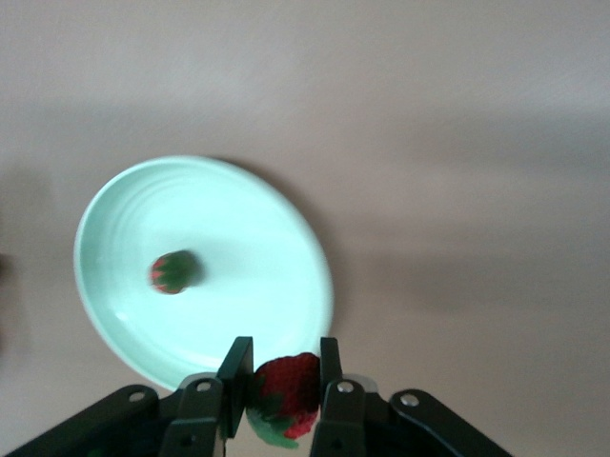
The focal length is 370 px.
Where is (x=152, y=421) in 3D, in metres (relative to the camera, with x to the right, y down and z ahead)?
(-0.045, 0.055, 0.106)

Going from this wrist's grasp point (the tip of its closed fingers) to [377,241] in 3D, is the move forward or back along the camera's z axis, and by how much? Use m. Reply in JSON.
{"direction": "forward", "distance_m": 0.098}

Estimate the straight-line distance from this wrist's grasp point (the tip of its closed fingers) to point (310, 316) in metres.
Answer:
0.109

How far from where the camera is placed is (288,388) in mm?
135

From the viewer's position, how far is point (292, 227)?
0.252 m

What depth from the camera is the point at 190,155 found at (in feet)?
0.876

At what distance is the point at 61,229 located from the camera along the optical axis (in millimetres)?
308

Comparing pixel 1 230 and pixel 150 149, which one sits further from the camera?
pixel 1 230

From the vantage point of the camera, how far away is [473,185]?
239mm

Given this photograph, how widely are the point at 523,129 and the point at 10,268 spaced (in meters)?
0.426

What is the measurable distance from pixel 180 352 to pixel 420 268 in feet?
0.693

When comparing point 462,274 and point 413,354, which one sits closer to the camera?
point 462,274

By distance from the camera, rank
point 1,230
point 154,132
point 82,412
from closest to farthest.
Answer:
point 82,412, point 154,132, point 1,230

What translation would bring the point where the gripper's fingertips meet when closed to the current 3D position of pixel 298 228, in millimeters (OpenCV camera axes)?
(4, -65, 81)

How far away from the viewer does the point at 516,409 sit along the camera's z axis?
284 millimetres

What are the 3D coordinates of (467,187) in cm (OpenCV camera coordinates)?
(10.4, -3.0, 24.0)

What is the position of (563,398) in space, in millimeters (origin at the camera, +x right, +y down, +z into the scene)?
(192, 124, 274)

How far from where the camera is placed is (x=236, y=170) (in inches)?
9.49

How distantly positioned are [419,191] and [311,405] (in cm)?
16.0

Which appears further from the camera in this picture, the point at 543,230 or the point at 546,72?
the point at 543,230

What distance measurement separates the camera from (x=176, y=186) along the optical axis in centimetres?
26.6

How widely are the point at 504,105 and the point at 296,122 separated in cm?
12.9

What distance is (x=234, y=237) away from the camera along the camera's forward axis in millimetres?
275

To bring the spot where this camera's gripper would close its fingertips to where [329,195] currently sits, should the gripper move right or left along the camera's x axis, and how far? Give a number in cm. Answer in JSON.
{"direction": "right", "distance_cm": 2.5}

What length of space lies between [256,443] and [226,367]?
25.9cm

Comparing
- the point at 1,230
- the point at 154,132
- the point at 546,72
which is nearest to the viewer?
the point at 546,72

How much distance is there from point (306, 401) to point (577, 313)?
22.0 centimetres
